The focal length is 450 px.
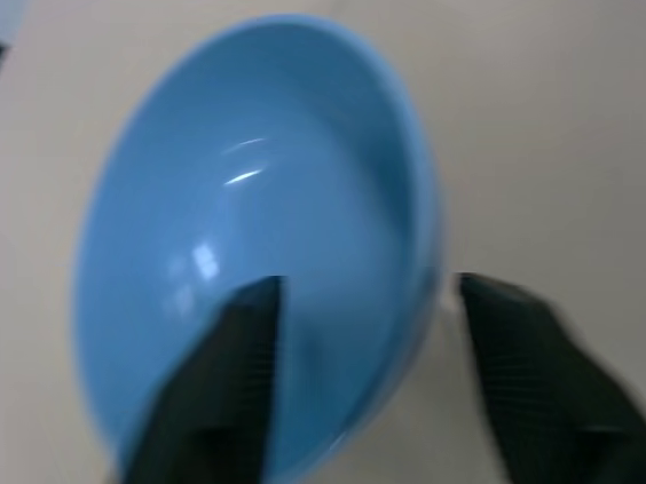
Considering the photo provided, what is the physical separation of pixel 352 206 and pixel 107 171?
0.11 metres

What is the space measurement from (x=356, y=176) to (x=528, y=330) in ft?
0.28

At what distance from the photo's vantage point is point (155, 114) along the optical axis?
0.18 metres

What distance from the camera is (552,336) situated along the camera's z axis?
0.07 meters

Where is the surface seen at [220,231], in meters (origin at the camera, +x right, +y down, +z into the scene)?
(-0.042, -0.004, 0.188)

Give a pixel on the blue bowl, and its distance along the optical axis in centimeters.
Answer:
(250, 204), 18.4 centimeters

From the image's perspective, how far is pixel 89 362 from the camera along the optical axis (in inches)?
6.68

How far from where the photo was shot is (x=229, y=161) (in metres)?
0.19

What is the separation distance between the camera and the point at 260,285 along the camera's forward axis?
0.307 ft

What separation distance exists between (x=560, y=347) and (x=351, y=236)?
83 mm

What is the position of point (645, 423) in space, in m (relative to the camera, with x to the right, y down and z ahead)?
(0.048, 0.027, 0.065)

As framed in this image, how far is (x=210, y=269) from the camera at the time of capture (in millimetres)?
188

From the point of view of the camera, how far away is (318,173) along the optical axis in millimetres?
164

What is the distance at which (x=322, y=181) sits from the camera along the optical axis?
6.39 inches
